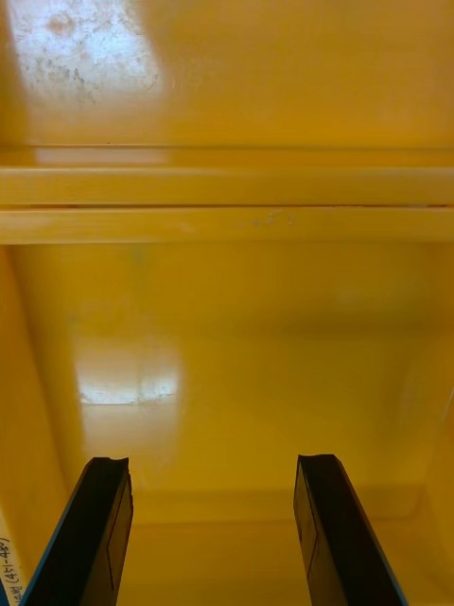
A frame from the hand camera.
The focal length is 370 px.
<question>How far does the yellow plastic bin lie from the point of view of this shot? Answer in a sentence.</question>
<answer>The range from the camera to the yellow plastic bin is 15.4 centimeters.</answer>
